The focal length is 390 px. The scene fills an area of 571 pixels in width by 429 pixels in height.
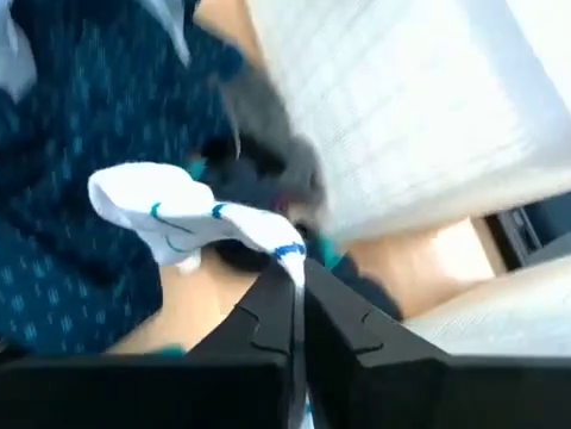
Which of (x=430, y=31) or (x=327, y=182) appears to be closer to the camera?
(x=430, y=31)

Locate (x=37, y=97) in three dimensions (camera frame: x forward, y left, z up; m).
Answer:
(0.216, 0.145, 0.068)

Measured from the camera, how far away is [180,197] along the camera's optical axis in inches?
4.67

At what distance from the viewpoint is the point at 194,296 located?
0.910 feet

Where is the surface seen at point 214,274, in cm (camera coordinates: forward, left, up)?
(29.1, 5.4, -4.6)

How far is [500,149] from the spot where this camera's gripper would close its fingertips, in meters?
0.16

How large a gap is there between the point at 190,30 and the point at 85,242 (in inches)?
7.57

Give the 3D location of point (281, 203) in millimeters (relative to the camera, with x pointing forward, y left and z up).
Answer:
(296, 4, 8)

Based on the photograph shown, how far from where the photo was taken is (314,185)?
334 mm

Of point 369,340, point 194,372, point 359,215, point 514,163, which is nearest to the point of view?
point 194,372

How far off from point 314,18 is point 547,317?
267 mm

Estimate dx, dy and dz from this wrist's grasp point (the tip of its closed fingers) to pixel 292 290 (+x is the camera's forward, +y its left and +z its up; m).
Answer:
(-0.024, 0.002, 0.002)

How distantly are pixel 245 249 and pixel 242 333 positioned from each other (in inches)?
8.80

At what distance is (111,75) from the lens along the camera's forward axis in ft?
0.77

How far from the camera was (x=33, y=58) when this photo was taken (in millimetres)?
221

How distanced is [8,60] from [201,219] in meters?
0.18

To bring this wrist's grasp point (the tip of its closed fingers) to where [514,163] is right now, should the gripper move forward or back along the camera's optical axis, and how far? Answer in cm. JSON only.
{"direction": "forward", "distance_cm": 10.3}

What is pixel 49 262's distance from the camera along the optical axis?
191mm

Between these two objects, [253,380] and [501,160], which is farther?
[501,160]

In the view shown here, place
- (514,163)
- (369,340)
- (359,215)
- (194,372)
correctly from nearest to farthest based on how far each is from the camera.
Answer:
(194,372), (369,340), (514,163), (359,215)

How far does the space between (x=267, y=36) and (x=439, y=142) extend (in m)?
0.22

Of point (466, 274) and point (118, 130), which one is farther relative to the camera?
point (466, 274)

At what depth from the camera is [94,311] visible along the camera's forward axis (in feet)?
0.62

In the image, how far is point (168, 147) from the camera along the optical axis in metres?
0.25

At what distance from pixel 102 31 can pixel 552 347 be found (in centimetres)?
31.9

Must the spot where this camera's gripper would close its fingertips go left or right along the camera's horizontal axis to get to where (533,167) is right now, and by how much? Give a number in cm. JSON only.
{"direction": "right", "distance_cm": 12.9}

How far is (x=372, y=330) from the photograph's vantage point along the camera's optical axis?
67mm
